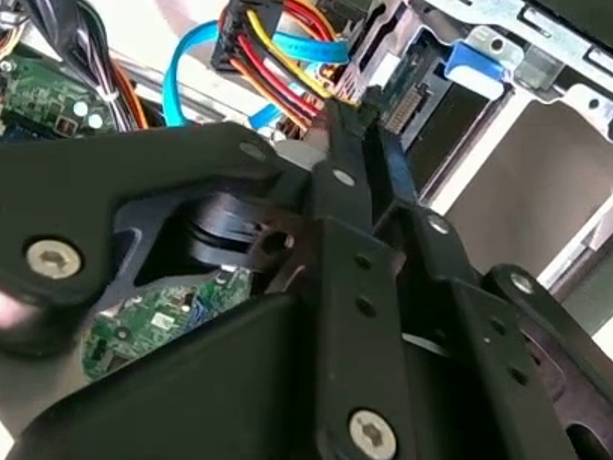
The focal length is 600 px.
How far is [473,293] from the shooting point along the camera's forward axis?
101mm

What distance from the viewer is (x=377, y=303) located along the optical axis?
0.087m

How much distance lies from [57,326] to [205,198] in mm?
40

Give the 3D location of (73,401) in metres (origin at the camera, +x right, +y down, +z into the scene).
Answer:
(-0.025, 0.018, 0.064)

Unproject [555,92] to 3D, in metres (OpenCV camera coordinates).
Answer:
(0.073, -0.040, 0.171)

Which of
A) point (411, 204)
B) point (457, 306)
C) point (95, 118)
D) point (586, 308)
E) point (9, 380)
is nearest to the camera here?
point (9, 380)

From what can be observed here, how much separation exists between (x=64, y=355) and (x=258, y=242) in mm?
47

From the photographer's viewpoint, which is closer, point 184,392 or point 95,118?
point 184,392

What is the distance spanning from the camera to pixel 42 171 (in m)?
0.082

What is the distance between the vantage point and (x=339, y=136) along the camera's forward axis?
13.8 centimetres

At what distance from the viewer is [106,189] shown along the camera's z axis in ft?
0.276

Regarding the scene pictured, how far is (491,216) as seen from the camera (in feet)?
0.921

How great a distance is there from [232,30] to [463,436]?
120mm

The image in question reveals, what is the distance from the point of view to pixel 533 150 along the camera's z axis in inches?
10.50

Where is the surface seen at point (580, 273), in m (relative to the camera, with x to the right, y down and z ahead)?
(0.087, 0.014, 0.190)

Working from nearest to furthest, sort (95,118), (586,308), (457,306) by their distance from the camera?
(457,306) < (586,308) < (95,118)

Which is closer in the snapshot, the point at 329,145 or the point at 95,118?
the point at 329,145

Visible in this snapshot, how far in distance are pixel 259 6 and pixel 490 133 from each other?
3.15 inches

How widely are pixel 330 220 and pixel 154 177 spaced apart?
2.9 cm

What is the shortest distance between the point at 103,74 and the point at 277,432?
0.716 ft

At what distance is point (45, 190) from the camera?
7.9cm

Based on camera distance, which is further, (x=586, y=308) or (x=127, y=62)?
(x=127, y=62)

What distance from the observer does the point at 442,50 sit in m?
0.175
